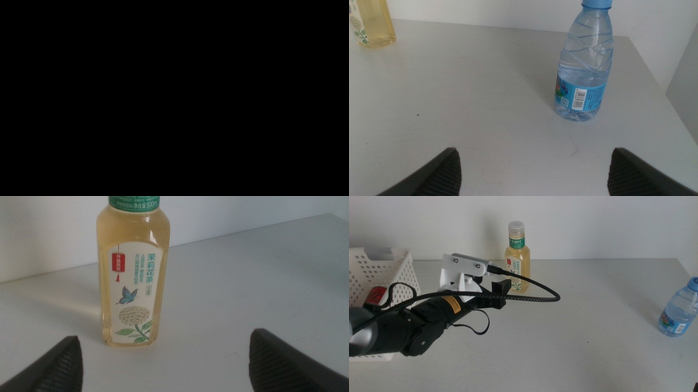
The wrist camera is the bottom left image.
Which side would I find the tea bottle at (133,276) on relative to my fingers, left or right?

Left.

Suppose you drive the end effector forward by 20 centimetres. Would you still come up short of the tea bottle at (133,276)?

No.

